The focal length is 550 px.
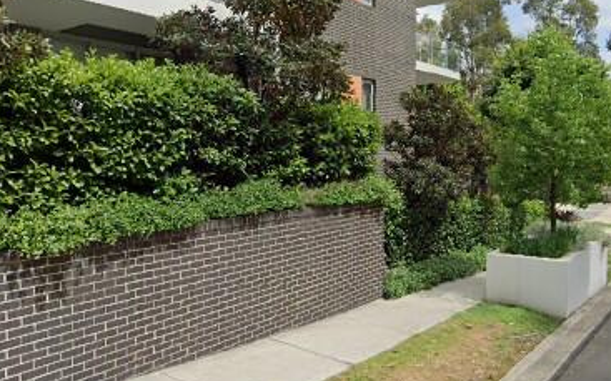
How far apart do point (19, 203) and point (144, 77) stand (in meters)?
1.75

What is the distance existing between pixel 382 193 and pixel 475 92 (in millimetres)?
12578

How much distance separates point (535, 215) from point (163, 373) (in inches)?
444

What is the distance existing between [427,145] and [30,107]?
6884mm

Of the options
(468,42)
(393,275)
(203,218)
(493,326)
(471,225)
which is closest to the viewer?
(203,218)

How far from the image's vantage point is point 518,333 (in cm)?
721

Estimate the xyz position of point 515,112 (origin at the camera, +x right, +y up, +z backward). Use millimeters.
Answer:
(3682, 1374, -9355)

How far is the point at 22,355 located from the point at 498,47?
36381 mm

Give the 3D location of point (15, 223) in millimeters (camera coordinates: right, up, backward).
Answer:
(-2380, -270, -4708)

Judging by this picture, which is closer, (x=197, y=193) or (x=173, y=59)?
(x=197, y=193)

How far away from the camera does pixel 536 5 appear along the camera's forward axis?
1522 inches

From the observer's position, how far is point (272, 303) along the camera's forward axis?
6.95 meters

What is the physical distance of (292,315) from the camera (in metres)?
7.25

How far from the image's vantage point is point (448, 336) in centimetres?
688

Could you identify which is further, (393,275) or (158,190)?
(393,275)

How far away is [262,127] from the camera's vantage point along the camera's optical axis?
24.5 feet

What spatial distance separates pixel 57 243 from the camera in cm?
483

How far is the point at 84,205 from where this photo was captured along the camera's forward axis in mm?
5359

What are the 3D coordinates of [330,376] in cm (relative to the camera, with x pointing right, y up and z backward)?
(26, -188, -558)

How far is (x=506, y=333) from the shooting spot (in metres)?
7.17

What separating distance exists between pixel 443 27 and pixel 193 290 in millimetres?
37438

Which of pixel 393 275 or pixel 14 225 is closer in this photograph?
pixel 14 225

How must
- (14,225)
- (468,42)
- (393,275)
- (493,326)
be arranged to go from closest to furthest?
(14,225)
(493,326)
(393,275)
(468,42)
